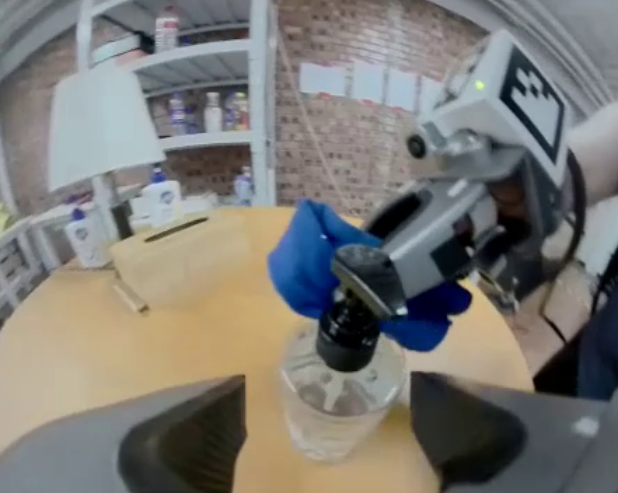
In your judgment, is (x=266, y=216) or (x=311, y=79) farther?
(x=311, y=79)

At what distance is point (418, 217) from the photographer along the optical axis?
11.8cm

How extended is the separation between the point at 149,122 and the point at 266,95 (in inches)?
48.28

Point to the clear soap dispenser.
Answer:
(339, 401)

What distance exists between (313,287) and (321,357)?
0.151ft

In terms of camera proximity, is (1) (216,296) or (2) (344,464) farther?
(1) (216,296)

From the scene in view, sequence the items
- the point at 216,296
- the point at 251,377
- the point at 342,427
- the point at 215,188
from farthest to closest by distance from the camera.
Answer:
the point at 215,188 → the point at 216,296 → the point at 251,377 → the point at 342,427

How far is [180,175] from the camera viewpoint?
1.48 meters

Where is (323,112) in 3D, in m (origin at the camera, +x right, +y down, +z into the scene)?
(0.088, -0.946, 1.382)

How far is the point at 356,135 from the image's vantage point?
1462 millimetres

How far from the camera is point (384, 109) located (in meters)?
1.39

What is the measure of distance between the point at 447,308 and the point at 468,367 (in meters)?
0.16

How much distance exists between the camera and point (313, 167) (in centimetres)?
154.3

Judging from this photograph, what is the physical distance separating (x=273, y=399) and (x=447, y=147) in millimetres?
258

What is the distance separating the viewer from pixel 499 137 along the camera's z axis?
3.81 inches

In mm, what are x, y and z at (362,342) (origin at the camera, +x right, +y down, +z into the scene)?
(21, 38, 77)

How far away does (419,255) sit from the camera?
0.11 meters

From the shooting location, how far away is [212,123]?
0.93 m
